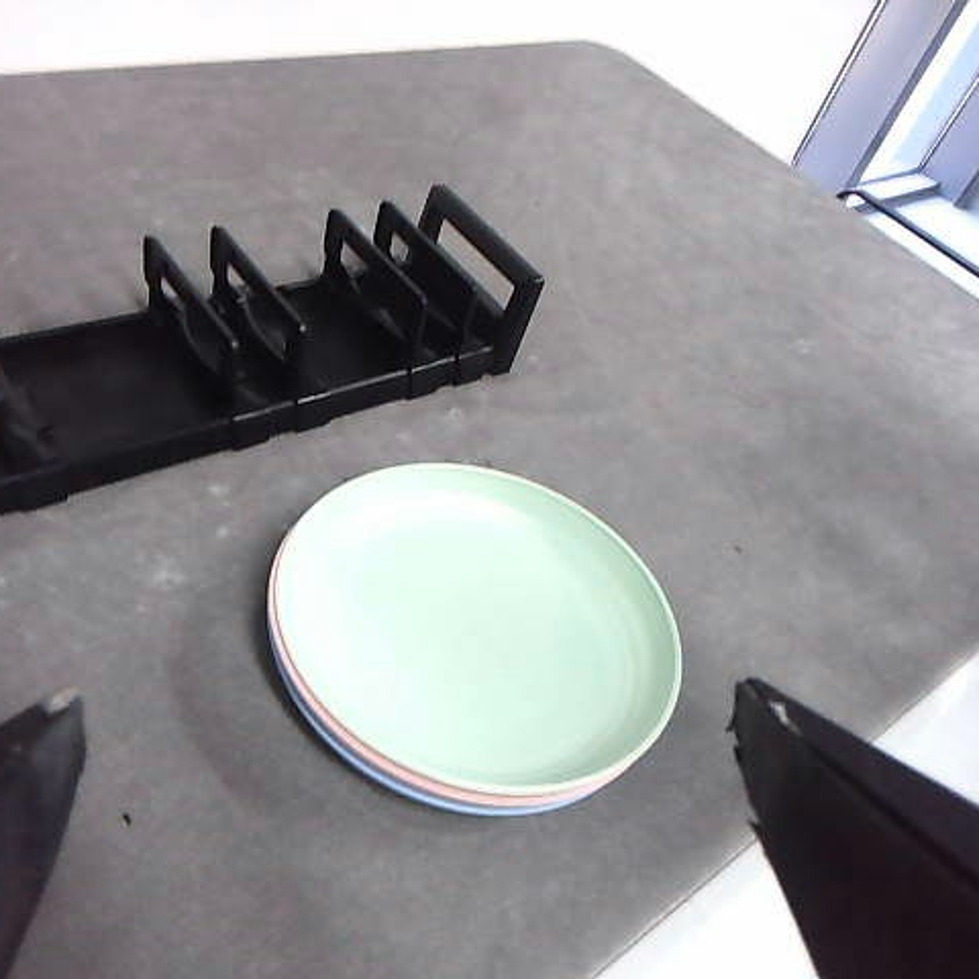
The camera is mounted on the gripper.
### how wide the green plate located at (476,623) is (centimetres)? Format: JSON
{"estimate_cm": 20.3}

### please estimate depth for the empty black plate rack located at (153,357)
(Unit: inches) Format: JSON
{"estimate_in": 22.4}

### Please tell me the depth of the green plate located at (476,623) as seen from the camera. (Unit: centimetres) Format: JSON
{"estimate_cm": 48.6}

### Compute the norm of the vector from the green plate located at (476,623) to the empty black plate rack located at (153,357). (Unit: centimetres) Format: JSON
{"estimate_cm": 25.8}

